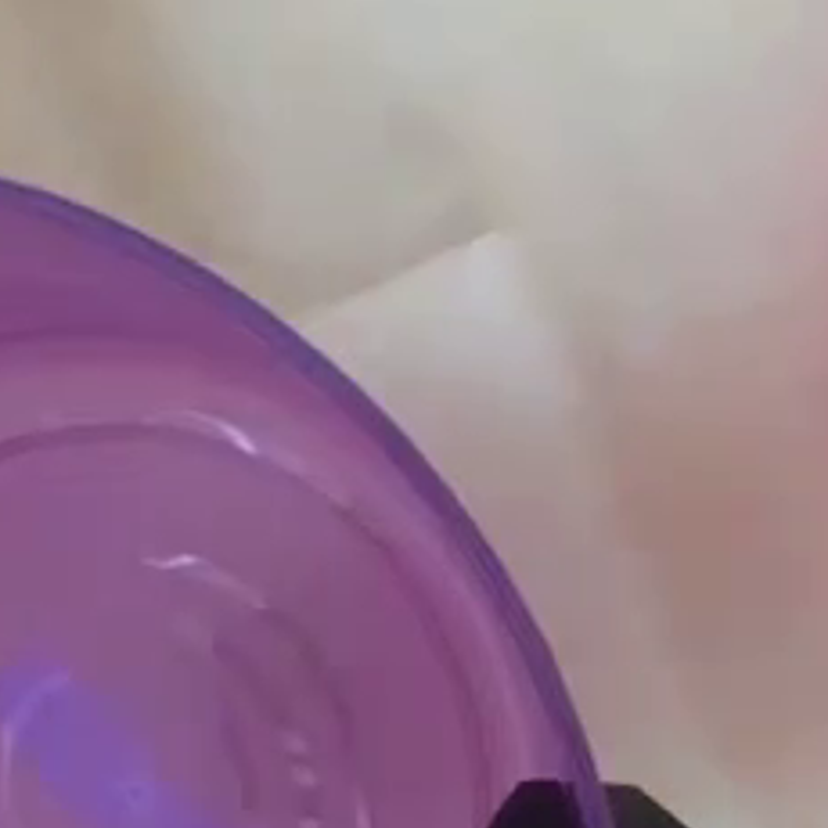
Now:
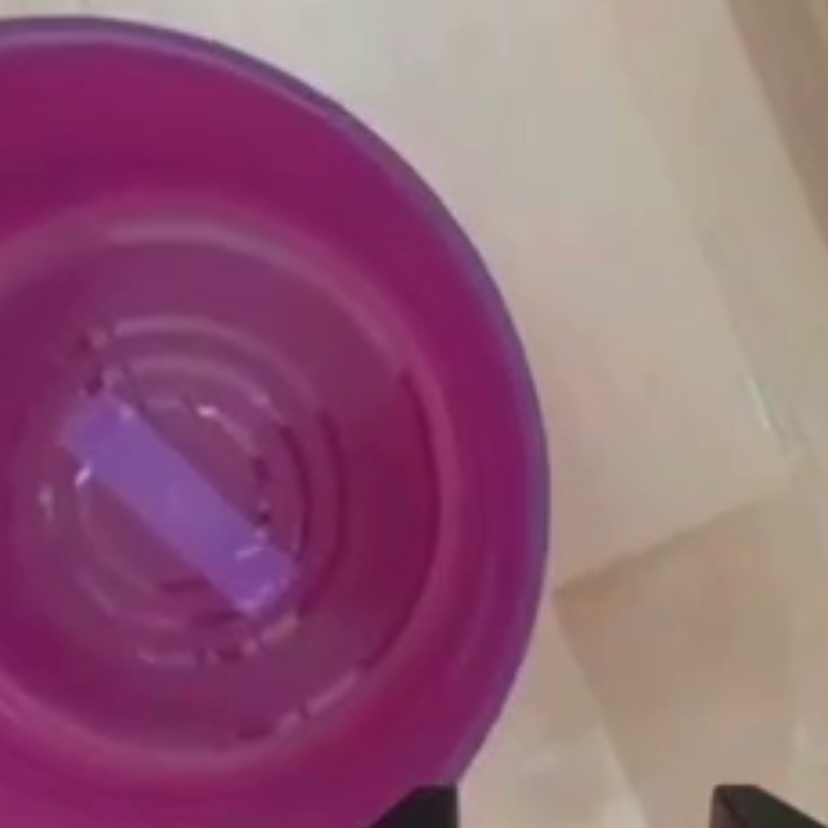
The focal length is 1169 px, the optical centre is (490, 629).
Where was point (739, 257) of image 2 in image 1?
out of view
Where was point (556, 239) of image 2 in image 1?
out of view
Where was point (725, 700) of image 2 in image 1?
out of view
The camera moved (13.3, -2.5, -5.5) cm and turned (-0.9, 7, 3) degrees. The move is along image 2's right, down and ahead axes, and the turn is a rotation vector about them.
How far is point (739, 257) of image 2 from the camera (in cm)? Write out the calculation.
Same point in image 1: out of view, so can't triangulate
Depth by eye ≈ 19.6 cm
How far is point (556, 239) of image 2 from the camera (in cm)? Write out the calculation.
Same point in image 1: out of view, so can't triangulate
Depth by eye ≈ 19.6 cm
